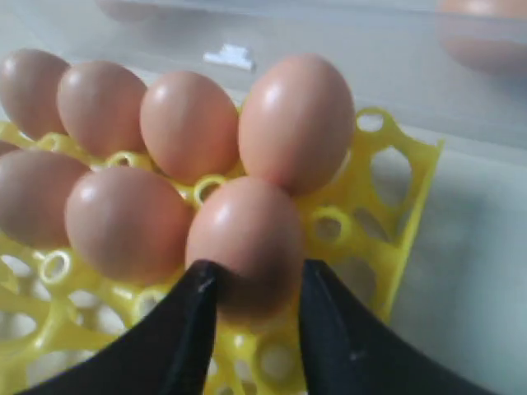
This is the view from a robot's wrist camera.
The 3D distance between the yellow tray @ column 248, row 357 and the brown egg @ column 189, row 115 comes to 89 mm.
Edge to edge, the brown egg @ column 189, row 115 spans 39 mm.
Looking at the brown egg @ column 189, row 115 and the yellow tray @ column 248, row 357, the one further back is the brown egg.
